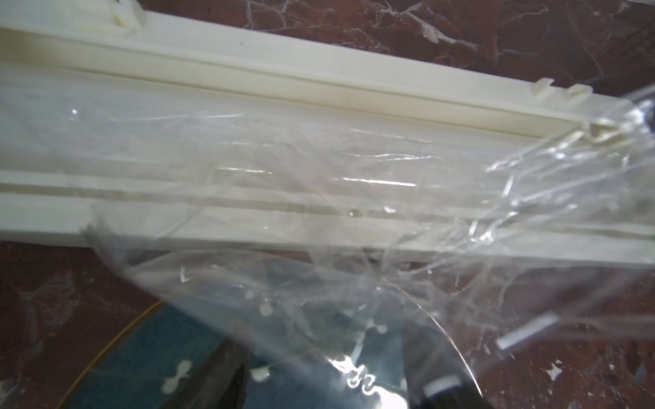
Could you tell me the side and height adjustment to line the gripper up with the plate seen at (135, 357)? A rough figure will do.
left by 9 centimetres, down by 2 centimetres
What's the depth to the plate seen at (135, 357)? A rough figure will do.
about 11 centimetres
